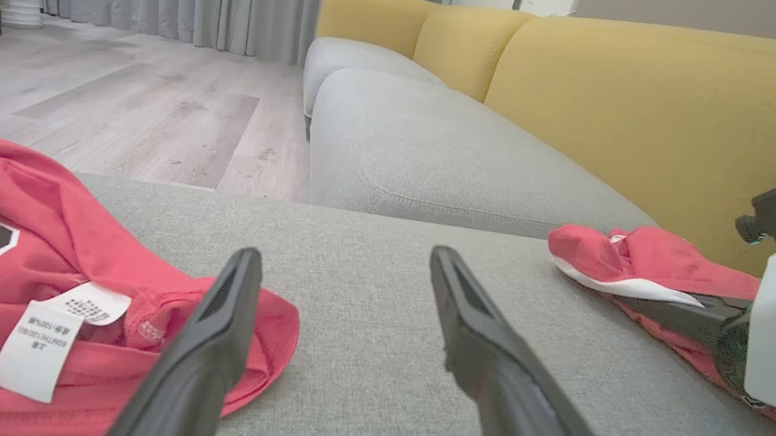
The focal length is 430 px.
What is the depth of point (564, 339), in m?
0.287
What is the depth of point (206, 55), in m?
3.006
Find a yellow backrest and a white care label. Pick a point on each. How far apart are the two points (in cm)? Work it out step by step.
Yellow backrest: pixel (698, 115), depth ≈ 74.9 cm
White care label: pixel (42, 340), depth ≈ 16.0 cm
Offset in the image plane ≈ 78.3 cm
Depth offset = 74.9 - 16.0 = 58.9 cm
Total distance = √(offset in the image plane² + depth offset²) = √(78.3² + 58.9²) = 98.0 cm
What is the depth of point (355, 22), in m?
2.562
